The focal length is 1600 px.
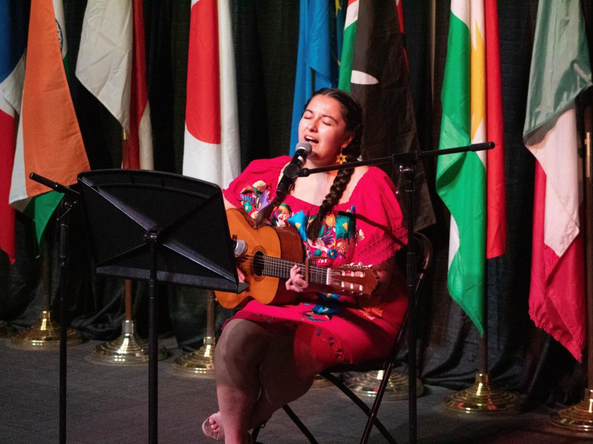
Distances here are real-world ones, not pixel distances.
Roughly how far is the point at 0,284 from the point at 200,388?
3.36 metres

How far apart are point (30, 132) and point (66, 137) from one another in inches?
10.5

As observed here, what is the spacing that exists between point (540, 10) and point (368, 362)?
2.20 meters

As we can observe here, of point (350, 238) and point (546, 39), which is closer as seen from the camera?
point (350, 238)

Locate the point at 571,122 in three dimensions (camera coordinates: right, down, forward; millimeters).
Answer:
(1110, -403, 6454)

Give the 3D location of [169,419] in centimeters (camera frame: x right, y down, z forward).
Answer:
(-54, 84, 681)

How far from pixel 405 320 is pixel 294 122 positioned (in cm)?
275

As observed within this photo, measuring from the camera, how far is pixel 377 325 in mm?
5092

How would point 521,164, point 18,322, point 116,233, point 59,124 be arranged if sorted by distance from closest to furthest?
point 116,233
point 521,164
point 59,124
point 18,322

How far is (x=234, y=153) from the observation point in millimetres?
8338

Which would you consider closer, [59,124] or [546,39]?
[546,39]

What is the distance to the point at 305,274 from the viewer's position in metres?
4.66

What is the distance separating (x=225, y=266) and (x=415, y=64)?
13.5 ft

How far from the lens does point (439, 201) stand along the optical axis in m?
7.84

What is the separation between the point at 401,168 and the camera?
14.5 feet

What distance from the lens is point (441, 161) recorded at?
7000mm

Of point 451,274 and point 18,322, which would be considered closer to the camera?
point 451,274

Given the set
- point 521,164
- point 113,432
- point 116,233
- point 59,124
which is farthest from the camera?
point 59,124

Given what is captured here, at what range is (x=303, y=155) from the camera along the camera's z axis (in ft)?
16.1

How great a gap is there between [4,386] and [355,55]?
7.81ft

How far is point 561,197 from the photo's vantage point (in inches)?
255

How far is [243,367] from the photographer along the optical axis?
4782 millimetres

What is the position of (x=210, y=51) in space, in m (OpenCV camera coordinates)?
(-0.44, -0.88, 8.28)
